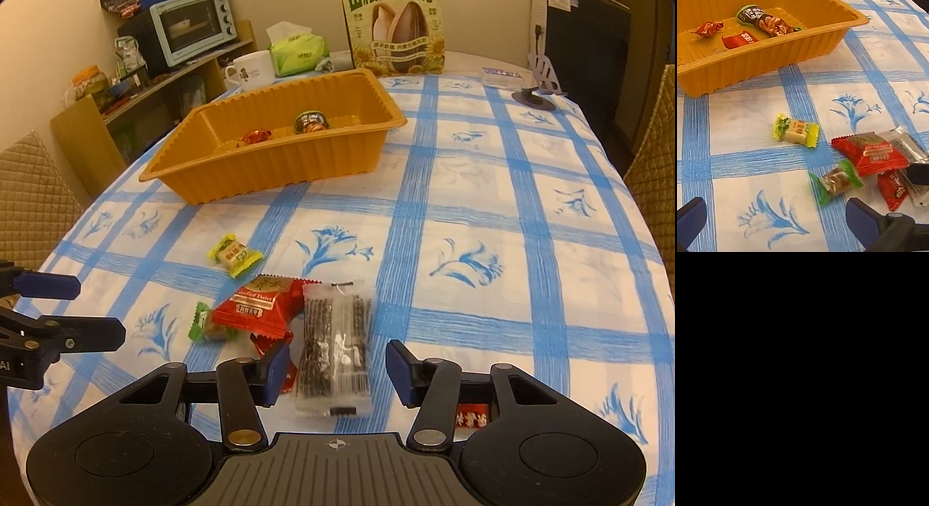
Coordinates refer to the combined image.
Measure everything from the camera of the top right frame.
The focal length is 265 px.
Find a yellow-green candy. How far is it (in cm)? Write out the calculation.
Location: (796, 131)
Edges: (773, 126), (818, 137)
Apparent size = √((818 - 773)² + (137 - 126)²) = 46 px
Physical size ≈ 4.7 cm
Distance from the camera = focal length × physical size / apparent size = 265 × 4.7 / 46 = 27.1 cm
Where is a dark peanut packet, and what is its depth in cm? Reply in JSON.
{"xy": [765, 20], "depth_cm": 36.6}
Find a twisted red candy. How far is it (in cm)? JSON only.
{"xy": [708, 29], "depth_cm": 35.9}
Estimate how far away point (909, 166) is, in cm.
21.7
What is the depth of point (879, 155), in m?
0.220
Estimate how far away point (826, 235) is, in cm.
21.2
